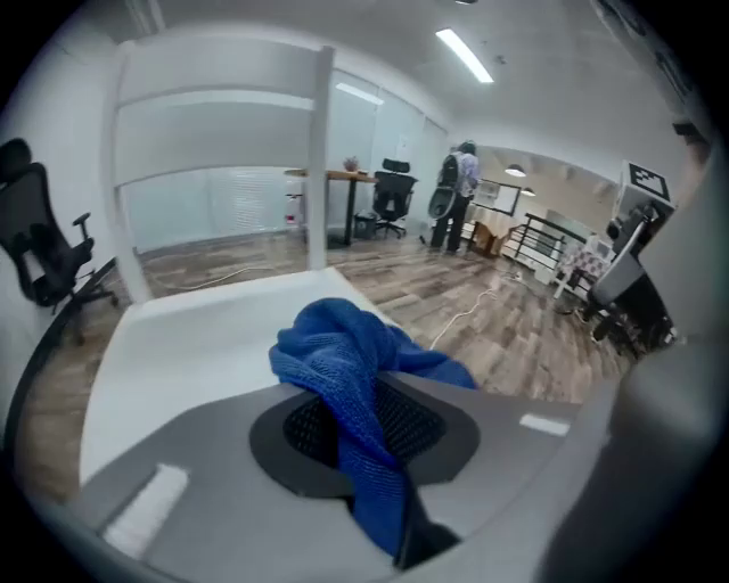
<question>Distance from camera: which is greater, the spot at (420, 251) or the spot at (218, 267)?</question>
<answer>I'd go with the spot at (420, 251).</answer>
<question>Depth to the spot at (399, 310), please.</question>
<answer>I'd estimate 1008 millimetres.</answer>
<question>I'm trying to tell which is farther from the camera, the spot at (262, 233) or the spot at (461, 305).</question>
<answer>The spot at (262, 233) is the more distant one.</answer>
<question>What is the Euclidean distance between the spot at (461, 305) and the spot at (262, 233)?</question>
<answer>Around 2335 millimetres, point to point.</answer>
